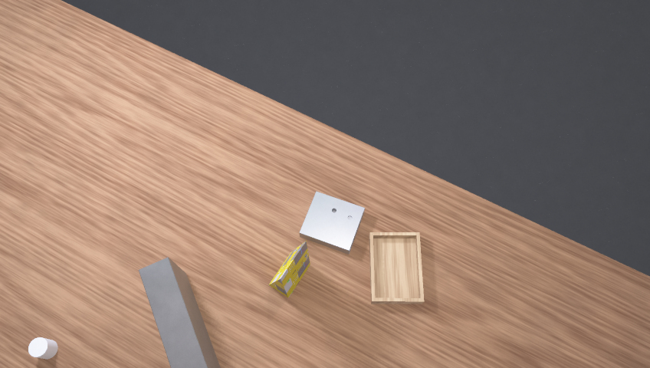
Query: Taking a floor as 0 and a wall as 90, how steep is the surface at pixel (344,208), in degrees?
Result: 0
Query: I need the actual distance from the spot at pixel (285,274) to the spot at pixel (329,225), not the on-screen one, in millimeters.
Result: 147
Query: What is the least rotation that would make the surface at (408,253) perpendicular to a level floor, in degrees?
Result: 90
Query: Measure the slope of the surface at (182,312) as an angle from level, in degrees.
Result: 1
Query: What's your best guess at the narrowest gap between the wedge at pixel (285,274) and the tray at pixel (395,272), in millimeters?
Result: 90
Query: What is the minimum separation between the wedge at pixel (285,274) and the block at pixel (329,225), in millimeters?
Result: 28
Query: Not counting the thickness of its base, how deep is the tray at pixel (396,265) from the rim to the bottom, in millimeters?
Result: 15
